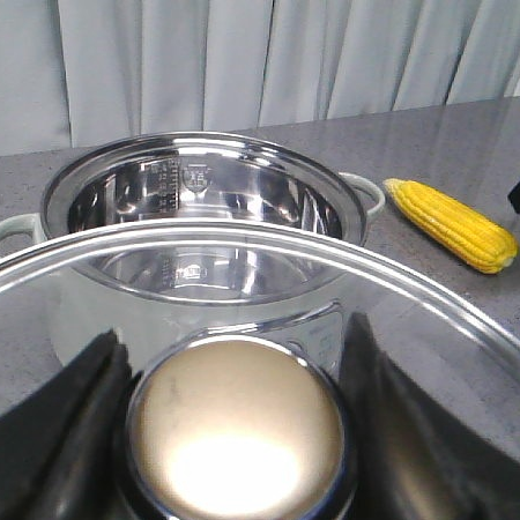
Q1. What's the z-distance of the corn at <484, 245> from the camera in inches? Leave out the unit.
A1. 23.0

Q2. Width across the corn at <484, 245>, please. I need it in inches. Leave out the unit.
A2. 1.9

